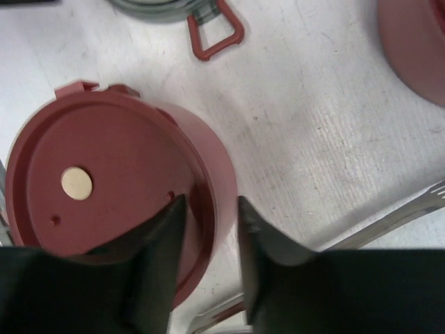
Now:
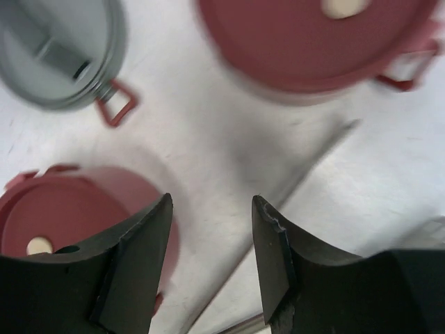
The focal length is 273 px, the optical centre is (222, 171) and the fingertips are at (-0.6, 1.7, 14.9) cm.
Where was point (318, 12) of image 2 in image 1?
out of view
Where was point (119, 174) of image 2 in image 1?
[191, 120]
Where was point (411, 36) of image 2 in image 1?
out of view
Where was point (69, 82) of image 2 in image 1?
out of view
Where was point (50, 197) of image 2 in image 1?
[110, 123]
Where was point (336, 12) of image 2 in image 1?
out of view
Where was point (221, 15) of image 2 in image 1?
out of view
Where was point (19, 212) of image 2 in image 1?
[63, 130]
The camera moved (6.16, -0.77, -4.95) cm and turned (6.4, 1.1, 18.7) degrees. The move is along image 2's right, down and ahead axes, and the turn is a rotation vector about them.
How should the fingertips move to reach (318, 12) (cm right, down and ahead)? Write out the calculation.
Match in image 1: out of view, so can't triangulate
Depth by eye ≈ 16.0 cm
Right of the camera = (x - centre x) * depth / focal length = (318 - 222) * 16.0 / 273 = 5.6 cm
Down from the camera = (y - centre y) * depth / focal length = (12 - 171) * 16.0 / 273 = -9.3 cm
From the fingertips = (right, down, depth) - fingertips = (5.6, -9.3, 16.0) - (-0.6, 1.7, 14.9) = (6.2, -11.0, 1.1) cm
Between the fingers? no
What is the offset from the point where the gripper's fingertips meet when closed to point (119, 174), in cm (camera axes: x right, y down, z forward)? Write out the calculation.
Match in image 1: (191, 120)
Lens distortion: small
With the camera's turn undone = (191, 120) rotated by (-6.4, -1.1, -18.7) degrees = (176, 164)
Shift in x = 176 - 119 = 57 px
Pixels from centre = 176 - 222 = -46 px
Depth = (focal length * move right - pixels from centre * move ahead) / shift = (273 * 6.16 - (-46) * (-4.95)) / 57 = (1681.68 - 227.7) / 57 = 1453.98 / 57 = 25.5 cm
Right of the camera = (x - centre x) * depth / focal length = (119 - 222) * 25.5 / 273 = -9.6 cm
Down from the camera = (y - centre y) * depth / focal length = (174 - 171) * 25.5 / 273 = 0.3 cm
From the fingertips = (right, down, depth) - fingertips = (-9.6, 0.3, 25.5) - (-0.6, 1.7, 14.9) = (-9.0, -1.4, 10.6) cm
Between the fingers? no
